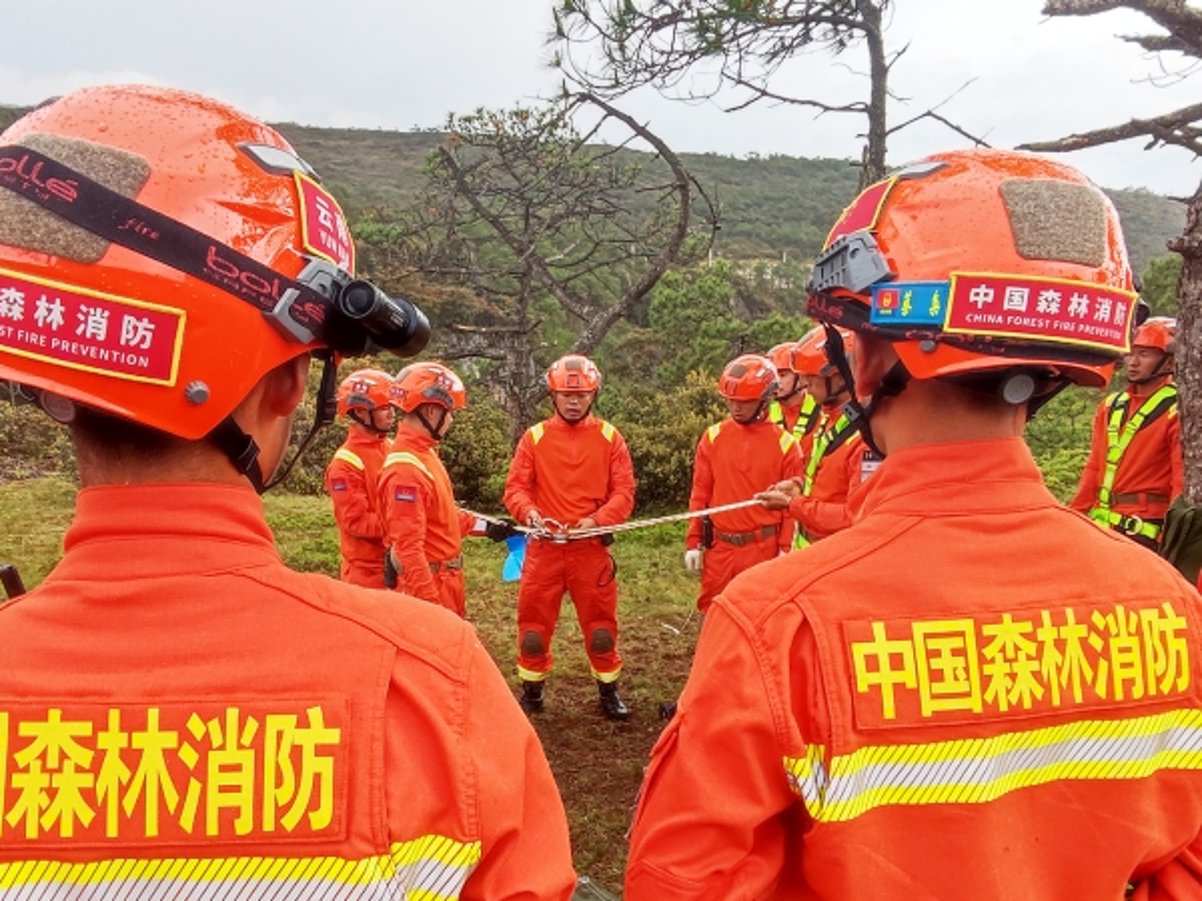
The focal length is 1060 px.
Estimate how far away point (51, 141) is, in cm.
69.9
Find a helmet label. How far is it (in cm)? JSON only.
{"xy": [59, 323], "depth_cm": 69.1}
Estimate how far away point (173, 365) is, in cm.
69.6
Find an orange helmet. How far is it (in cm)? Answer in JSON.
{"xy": [153, 259], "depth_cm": 69.2}
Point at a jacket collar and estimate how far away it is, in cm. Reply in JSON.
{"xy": [165, 531], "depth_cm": 69.5}
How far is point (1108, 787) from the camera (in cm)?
76.8
